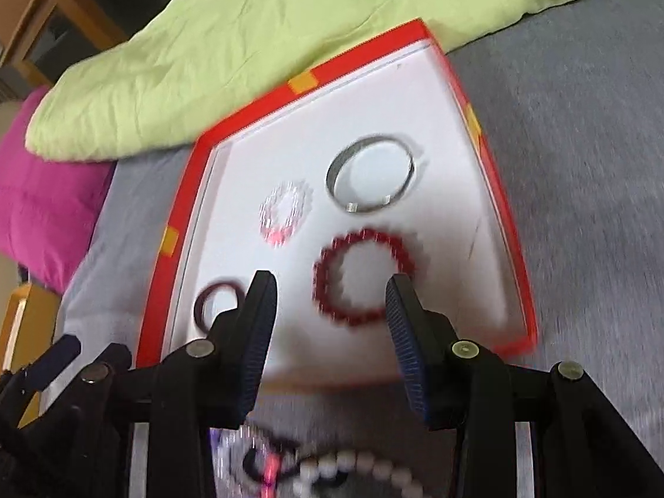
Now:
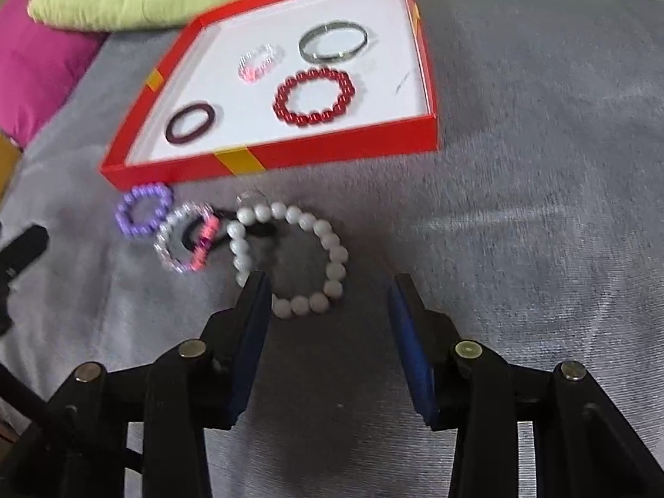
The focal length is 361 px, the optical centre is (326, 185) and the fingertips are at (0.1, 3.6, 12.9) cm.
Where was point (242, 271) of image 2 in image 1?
out of view
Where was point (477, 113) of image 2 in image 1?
[578, 275]
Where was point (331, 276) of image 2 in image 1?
out of view
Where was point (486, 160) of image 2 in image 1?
[596, 359]
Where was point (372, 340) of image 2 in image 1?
out of view
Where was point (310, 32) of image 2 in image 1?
[338, 159]
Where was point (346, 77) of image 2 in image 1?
[399, 240]
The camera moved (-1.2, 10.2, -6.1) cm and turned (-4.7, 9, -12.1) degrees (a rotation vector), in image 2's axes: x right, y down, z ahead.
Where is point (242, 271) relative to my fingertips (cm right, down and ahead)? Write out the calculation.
Match in image 1: out of view, so can't triangulate
Estimated depth: about 18.8 cm
Right of the camera: about -4.5 cm
Down from the camera: about 4.6 cm
Offset = (right, down, depth) - fingertips = (-4.5, 4.6, 18.8) - (0.1, 3.6, 12.9) = (-4.6, 1.0, 5.9) cm
Would the fingertips close on that exact spot? no
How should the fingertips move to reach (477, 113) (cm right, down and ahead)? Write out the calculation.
Match in image 1: (578, 275)
Lens distortion: too large to triangulate
Estimated depth: about 22.1 cm
Right of the camera: about 10.0 cm
Down from the camera: about -4.8 cm
Offset = (right, down, depth) - fingertips = (10.0, -4.8, 22.1) - (0.1, 3.6, 12.9) = (9.9, -8.4, 9.2) cm
Would the fingertips close on that exact spot? no
